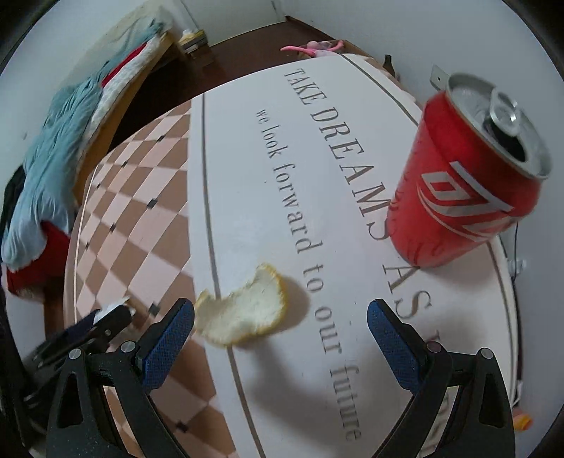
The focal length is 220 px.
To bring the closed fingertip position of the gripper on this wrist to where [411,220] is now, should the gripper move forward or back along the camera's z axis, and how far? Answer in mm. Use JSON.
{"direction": "back", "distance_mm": 28}

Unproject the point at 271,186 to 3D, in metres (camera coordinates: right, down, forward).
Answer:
(-0.007, -0.044, 0.178)

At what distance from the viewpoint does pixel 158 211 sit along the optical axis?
0.677ft

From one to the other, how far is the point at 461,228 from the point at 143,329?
0.249 metres

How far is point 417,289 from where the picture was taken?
0.125 m

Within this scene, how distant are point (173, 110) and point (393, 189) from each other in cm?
33.9

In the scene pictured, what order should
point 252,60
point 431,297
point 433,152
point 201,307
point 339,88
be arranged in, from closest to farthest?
point 433,152
point 431,297
point 201,307
point 339,88
point 252,60

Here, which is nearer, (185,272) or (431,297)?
(431,297)

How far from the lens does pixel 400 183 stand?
0.360ft

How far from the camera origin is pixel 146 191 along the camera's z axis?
224mm

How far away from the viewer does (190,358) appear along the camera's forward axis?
148mm

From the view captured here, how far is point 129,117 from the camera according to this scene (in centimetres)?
129.3

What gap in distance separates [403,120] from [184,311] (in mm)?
241

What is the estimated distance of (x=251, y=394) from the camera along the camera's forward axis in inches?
5.07

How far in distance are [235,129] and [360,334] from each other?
22.9 centimetres

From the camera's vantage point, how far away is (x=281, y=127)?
7.83 inches

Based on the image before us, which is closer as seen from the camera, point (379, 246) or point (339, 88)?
point (379, 246)

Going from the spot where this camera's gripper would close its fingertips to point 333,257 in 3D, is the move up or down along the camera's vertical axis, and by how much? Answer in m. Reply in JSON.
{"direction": "up", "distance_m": 0.025}

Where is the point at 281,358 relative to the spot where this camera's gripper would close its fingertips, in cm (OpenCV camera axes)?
(0.0, 4.5, 0.5)

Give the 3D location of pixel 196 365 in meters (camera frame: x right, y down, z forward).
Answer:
(-0.068, 0.101, 0.145)

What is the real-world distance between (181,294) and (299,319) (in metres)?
0.101

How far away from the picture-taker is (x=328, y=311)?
13.7cm

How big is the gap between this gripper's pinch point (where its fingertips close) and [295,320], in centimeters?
2.3

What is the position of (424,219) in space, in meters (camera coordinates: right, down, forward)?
(0.070, -0.010, 0.089)

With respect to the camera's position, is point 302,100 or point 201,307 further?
point 302,100

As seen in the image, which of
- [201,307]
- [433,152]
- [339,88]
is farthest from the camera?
[339,88]

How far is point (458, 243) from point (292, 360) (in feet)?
0.405
